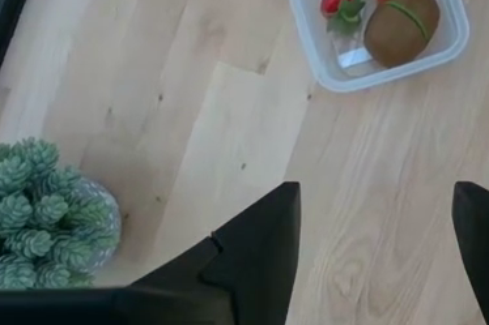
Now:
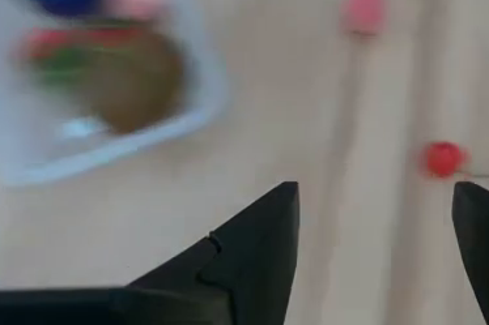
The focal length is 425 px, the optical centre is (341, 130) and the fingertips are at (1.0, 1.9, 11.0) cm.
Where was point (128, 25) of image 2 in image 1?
out of view
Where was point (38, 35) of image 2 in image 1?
out of view
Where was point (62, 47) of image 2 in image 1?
[349, 0]
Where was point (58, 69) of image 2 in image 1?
[348, 16]
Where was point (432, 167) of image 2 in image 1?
out of view
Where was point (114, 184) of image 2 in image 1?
[376, 103]
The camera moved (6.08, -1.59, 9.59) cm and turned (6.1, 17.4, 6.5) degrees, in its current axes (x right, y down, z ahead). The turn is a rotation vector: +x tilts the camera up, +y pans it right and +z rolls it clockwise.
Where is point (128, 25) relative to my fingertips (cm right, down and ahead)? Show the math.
Match in image 1: out of view, so can't triangulate
Estimated depth ≈ 26.7 cm
Right of the camera ≈ -13.5 cm
Down from the camera ≈ -6.7 cm
Offset = (right, down, depth) − fingertips = (-13.5, -6.7, 26.7) − (1.0, 1.9, 11.0) = (-14.5, -8.6, 15.7) cm
Would the fingertips close on that exact spot? no
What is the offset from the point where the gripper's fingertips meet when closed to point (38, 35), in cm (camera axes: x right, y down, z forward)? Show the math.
Match in image 1: out of view, so can't triangulate
Estimated depth ≈ 25.0 cm
Right of the camera ≈ -18.1 cm
Down from the camera ≈ -5.7 cm
Offset = (right, down, depth) − fingertips = (-18.1, -5.7, 25.0) − (1.0, 1.9, 11.0) = (-19.1, -7.6, 14.0) cm
Would the fingertips close on that exact spot? no
